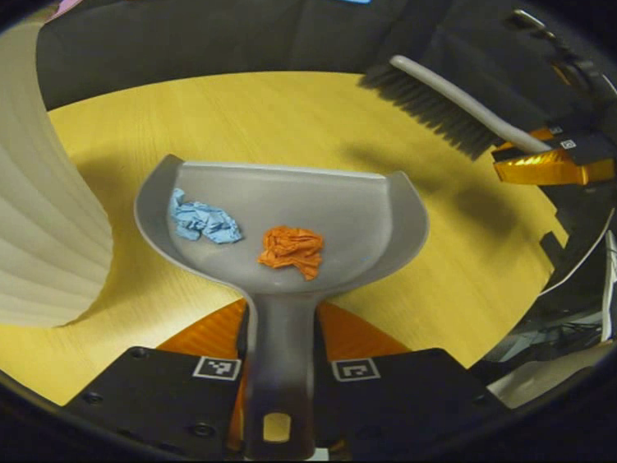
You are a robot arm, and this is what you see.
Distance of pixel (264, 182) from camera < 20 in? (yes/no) Yes
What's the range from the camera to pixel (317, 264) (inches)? That's 6.8 in.
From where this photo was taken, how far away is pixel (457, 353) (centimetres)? Approximately 17.4 cm.
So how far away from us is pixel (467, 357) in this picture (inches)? 6.8 in, roughly.
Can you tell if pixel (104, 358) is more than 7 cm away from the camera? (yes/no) Yes
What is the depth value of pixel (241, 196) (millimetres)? The depth is 202 mm.
